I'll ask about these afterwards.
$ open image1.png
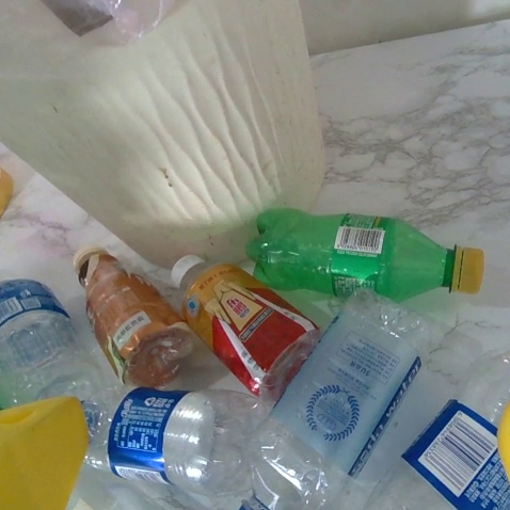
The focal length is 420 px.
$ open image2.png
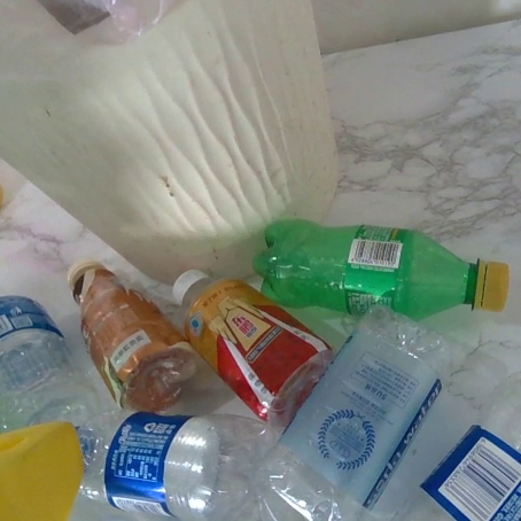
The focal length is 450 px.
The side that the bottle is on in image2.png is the right.
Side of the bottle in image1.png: right.
